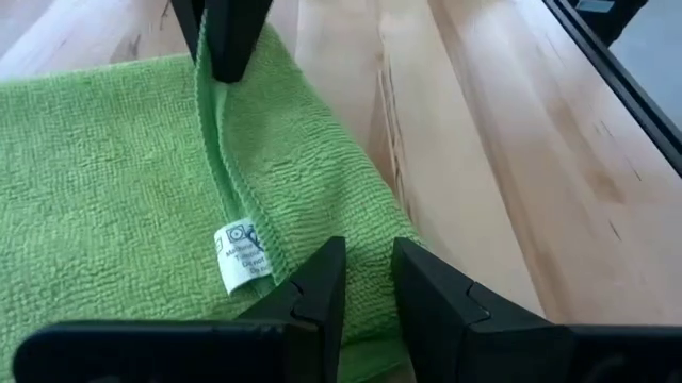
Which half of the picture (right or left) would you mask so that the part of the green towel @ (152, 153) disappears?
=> Left
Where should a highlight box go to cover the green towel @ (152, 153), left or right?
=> Left
